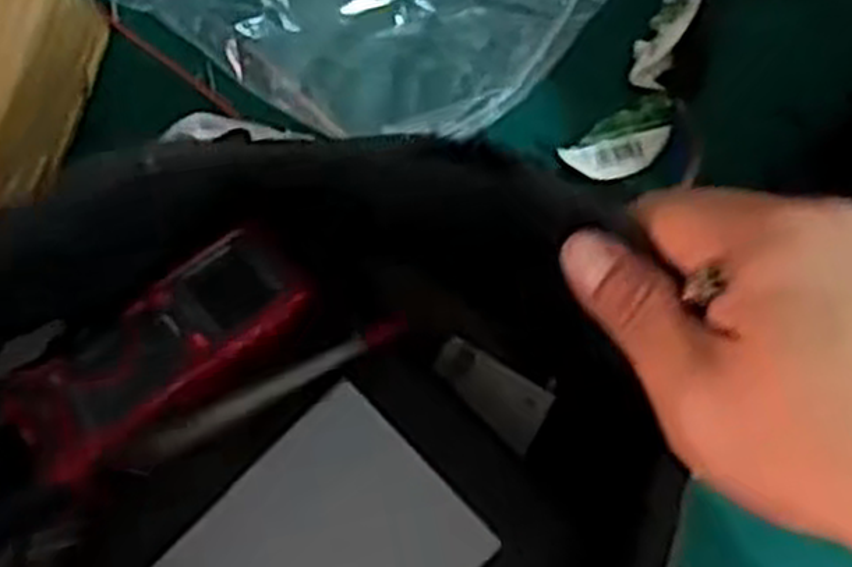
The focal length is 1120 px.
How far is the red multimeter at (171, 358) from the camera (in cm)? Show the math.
Endpoints: (8, 465), (304, 274)
True span ≈ 14.4 cm
Span in the image = √((304 − 8)² + (465 − 274)²) = 352 px
Distance = focal length × true span ÷ span in the image = 1120 × 14.4 ÷ 352 = 45.8 cm
